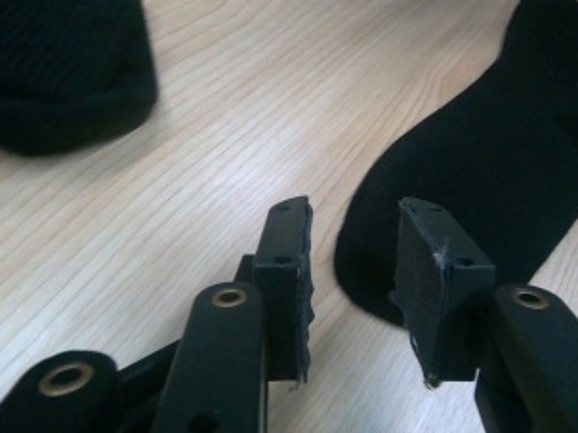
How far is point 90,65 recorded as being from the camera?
160 mm

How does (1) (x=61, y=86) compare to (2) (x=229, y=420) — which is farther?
(1) (x=61, y=86)

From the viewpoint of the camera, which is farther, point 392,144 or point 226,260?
point 392,144

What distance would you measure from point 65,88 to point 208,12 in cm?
10.0

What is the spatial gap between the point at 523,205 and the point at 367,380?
0.103m

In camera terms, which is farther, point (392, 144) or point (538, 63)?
point (538, 63)

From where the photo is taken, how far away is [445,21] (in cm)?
24.4

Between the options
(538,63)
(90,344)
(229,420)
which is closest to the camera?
(229,420)

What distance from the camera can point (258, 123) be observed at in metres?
0.182

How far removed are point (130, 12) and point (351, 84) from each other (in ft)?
0.342

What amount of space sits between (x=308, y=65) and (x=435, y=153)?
0.078 m

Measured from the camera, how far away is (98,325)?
0.129 m

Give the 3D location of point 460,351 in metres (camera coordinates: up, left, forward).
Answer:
(-0.024, -0.031, 0.072)

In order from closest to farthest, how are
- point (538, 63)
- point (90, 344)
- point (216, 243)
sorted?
point (90, 344), point (216, 243), point (538, 63)

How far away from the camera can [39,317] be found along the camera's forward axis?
5.09 inches

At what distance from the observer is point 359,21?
23.2 centimetres

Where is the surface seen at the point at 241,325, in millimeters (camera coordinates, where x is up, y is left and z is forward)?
(-17, 7, 65)

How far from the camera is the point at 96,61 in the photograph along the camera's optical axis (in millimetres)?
162

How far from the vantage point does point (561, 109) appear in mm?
204

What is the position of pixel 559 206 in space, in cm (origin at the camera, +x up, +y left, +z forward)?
(0.4, -11.8, 17.2)

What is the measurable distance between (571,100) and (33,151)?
9.88 inches

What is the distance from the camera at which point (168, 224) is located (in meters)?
0.151

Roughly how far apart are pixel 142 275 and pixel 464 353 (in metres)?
0.104
